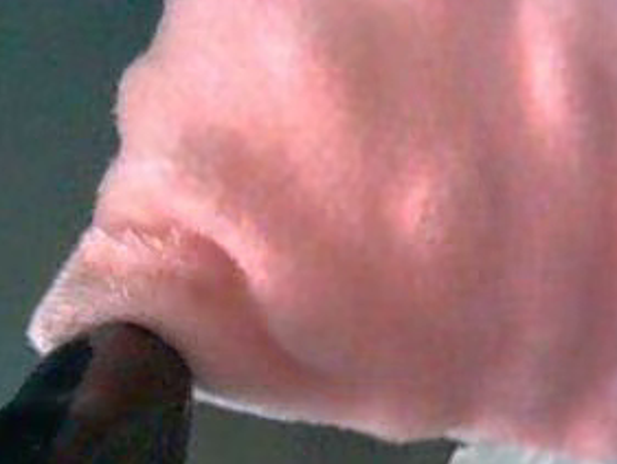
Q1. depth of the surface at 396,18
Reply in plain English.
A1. The camera is 4 inches from the surface at 396,18.

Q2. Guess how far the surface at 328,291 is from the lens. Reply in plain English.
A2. The surface at 328,291 sits about 4 inches away.

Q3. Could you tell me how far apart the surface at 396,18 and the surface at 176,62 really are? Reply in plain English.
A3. Close to 1 inch.

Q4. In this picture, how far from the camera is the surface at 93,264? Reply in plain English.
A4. 4 inches from the camera.

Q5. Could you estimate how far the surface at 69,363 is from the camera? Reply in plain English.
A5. Close to 3 inches.

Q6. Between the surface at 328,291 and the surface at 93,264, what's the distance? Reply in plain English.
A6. Looks like 1 inch.

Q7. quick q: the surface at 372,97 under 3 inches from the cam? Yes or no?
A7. No.

